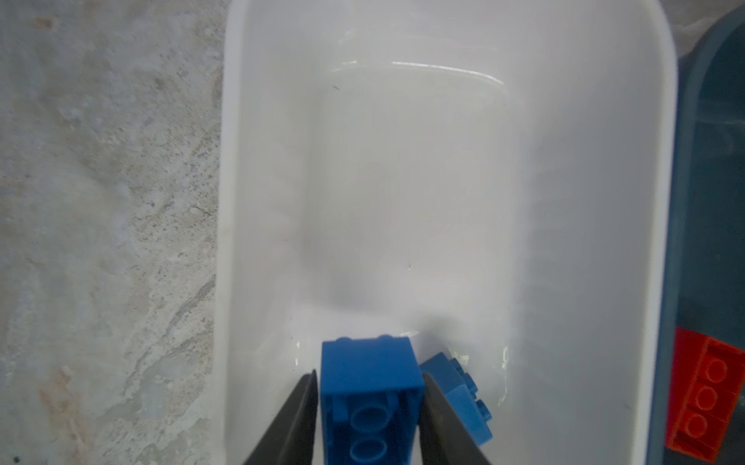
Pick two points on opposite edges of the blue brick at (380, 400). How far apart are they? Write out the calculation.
Real size ≈ 3.0 cm
Edge pixels: (320, 400), (421, 400)
Size in pixels = 421 − 320 = 101 px
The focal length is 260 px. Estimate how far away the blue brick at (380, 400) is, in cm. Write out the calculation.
Depth = focal length × real size ÷ size in pixels = 260 × 3.0 ÷ 101 = 7.7 cm
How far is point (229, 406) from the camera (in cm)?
9.1
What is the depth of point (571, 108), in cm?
13.0
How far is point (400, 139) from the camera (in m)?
0.152
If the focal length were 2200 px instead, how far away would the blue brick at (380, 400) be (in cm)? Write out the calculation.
Depth = focal length × real size ÷ size in pixels = 2200 × 3.0 ÷ 101 = 65.3 cm
